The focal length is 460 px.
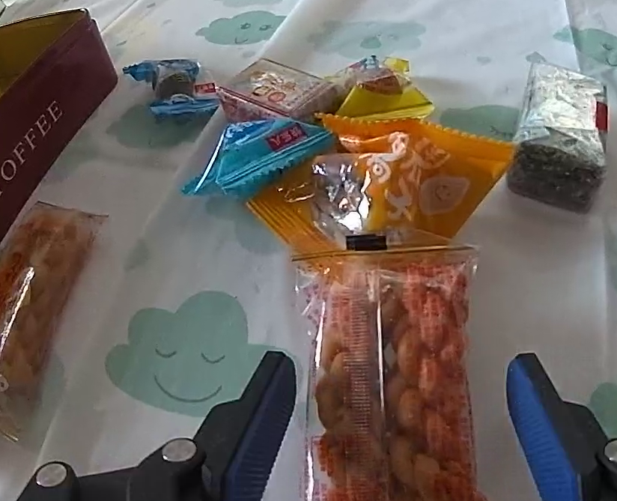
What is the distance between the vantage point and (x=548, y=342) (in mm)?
131

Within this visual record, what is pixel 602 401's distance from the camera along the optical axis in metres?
0.116

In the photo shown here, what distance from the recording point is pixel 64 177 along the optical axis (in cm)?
21.6

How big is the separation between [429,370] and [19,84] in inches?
8.80

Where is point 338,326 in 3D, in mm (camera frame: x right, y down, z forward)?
(8, 20, 123)

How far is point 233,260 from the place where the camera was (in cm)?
16.9

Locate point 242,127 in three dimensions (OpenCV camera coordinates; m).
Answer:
(-0.025, -0.044, 0.163)

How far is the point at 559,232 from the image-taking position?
153mm

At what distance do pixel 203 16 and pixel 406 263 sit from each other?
0.259 metres

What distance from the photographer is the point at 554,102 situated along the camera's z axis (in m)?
0.154

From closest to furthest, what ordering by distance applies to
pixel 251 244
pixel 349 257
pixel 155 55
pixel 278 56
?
pixel 349 257 → pixel 251 244 → pixel 278 56 → pixel 155 55

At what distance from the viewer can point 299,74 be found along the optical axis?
0.190m

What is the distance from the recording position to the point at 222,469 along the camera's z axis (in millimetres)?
77

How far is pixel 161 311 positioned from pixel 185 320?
0.011 meters

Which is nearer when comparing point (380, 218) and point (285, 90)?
point (380, 218)

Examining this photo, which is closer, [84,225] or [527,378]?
[527,378]

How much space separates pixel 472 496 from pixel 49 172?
24.3 centimetres

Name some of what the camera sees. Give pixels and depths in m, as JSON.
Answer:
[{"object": "dark green block", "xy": [557, 141], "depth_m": 0.143}]
